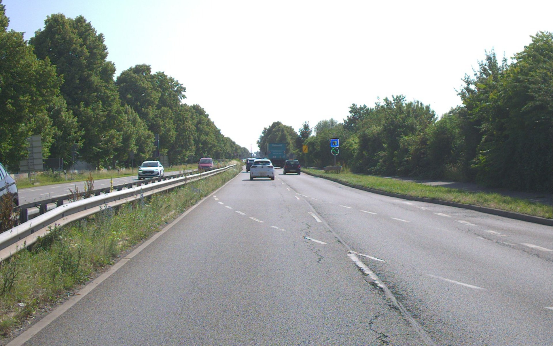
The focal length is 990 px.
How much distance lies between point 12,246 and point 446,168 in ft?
160

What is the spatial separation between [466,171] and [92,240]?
42.5 m

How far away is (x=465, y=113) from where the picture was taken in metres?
52.1

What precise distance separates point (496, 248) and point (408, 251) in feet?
6.24

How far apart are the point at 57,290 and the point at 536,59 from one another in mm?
33589

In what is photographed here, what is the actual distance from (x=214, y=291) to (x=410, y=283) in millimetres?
2576

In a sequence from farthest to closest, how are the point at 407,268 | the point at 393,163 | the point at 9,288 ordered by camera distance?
1. the point at 393,163
2. the point at 407,268
3. the point at 9,288

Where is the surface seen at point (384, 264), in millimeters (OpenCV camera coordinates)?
(1603, 1376, 14332)

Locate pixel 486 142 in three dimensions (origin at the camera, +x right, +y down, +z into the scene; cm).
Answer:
(1042, -131, 4855)

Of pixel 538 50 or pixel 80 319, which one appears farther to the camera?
pixel 538 50

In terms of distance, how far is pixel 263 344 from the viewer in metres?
8.11

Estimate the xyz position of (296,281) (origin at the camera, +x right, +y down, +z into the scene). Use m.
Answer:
(0.28, 1.38, 12.23)

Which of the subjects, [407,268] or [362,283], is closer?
[362,283]

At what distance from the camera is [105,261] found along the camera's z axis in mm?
13026

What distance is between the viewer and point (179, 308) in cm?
998

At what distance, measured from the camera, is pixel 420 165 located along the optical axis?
64510 millimetres

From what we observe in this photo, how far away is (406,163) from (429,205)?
37789 mm

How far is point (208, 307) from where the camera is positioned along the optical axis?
10.0 m

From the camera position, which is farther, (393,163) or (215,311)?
(393,163)

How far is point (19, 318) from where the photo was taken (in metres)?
8.72

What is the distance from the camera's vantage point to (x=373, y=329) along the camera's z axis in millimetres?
8879

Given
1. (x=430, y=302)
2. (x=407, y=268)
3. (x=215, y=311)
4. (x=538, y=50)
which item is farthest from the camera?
(x=538, y=50)

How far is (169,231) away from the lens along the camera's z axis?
19.7m
